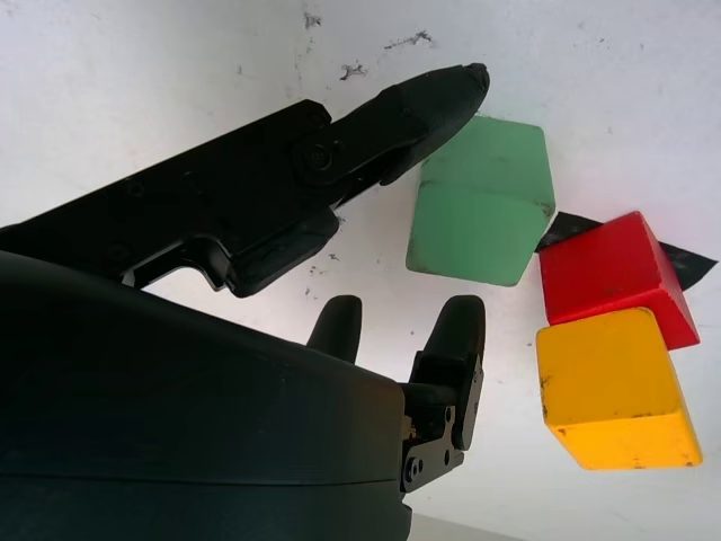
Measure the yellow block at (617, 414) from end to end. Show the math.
Physical size ≈ 6.3 cm
Opposite edges: (594, 317), (630, 468)
Size in the image = √((630 − 594)² + (468 − 317)²) = 155 px
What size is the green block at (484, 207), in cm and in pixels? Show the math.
Physical size ≈ 6.5 cm
Opposite edges: (472, 279), (500, 121)
Size in the image = √((500 − 472)² + (279 − 121)²) = 160 px
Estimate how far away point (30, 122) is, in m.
0.224
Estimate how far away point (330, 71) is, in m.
0.178
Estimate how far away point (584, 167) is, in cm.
19.0
